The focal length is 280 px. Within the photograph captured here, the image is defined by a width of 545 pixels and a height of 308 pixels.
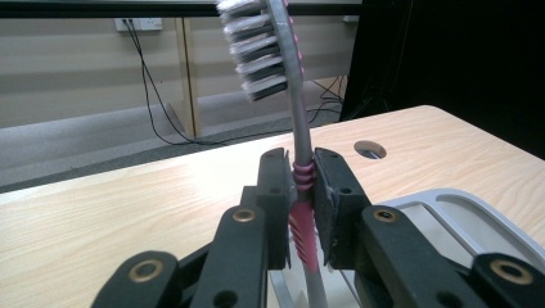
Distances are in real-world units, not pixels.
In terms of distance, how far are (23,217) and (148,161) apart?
118.8 cm

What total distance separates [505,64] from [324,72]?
0.993 m

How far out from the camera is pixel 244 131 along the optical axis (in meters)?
1.736

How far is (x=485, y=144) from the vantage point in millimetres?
471

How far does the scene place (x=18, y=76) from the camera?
103.0 cm

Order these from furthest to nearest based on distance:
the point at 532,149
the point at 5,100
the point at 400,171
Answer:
the point at 5,100
the point at 532,149
the point at 400,171

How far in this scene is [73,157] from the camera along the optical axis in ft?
4.480

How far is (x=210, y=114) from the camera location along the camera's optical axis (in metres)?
1.664

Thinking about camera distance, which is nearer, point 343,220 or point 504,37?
point 343,220

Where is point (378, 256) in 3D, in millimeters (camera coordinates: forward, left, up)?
(62, -24, -23)

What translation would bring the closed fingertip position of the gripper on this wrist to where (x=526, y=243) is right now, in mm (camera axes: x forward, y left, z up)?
(47, -138, -44)

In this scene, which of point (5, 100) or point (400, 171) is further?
point (5, 100)

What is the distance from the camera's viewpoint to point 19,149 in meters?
1.352

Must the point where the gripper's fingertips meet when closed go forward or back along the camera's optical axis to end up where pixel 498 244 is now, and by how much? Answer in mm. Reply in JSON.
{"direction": "forward", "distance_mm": 60}

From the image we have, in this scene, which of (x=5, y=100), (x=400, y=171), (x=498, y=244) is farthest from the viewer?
(x=5, y=100)

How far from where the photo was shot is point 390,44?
4.411 feet

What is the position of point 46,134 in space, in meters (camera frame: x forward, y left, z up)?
(1.433, 1.171, 0.105)

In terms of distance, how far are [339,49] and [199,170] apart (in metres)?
1.653

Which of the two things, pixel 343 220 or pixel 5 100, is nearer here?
pixel 343 220

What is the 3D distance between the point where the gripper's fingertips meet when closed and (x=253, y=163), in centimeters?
27.1

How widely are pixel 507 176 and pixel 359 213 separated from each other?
1.481ft

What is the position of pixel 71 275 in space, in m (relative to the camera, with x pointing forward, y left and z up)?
(0.237, 0.173, -0.104)

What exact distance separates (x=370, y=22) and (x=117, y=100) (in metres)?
1.221

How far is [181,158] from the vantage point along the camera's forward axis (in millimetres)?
380

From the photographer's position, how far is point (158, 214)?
0.297 meters

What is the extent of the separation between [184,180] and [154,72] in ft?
3.595

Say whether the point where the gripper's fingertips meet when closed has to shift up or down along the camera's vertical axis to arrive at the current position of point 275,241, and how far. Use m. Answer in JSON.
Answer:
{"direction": "down", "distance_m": 0.018}
